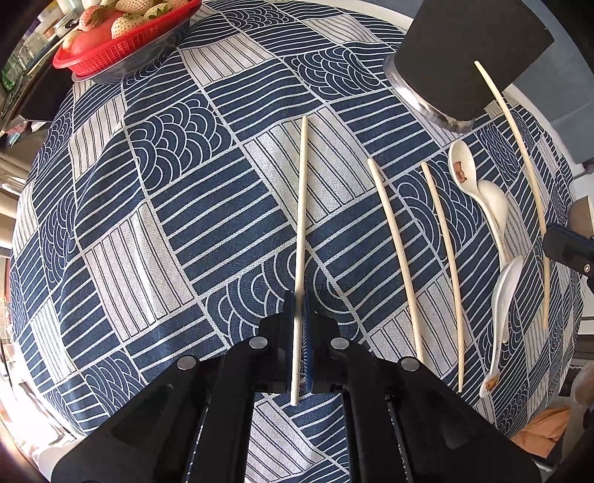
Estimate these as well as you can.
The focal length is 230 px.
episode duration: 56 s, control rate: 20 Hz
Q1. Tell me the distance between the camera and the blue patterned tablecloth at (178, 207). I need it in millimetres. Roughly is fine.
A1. 132

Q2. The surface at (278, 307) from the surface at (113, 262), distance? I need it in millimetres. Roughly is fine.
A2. 120

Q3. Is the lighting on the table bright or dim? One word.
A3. Bright

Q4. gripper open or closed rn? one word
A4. Closed

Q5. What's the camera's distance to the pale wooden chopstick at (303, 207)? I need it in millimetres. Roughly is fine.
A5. 139

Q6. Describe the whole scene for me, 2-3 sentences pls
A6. A wrist camera looks down at a table covered with a navy and white patchwork-patterned cloth, with black gripper jaws at the bottom around a pale thin stick. More pale sticks and some white spoons lie to the right, near a dark cylindrical container with a shiny rim. A red basket holding red and pale speckled items sits at the top left.

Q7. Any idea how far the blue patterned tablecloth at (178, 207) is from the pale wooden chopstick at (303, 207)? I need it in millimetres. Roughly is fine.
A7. 80

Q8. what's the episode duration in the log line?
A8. The episode duration is 56 s.

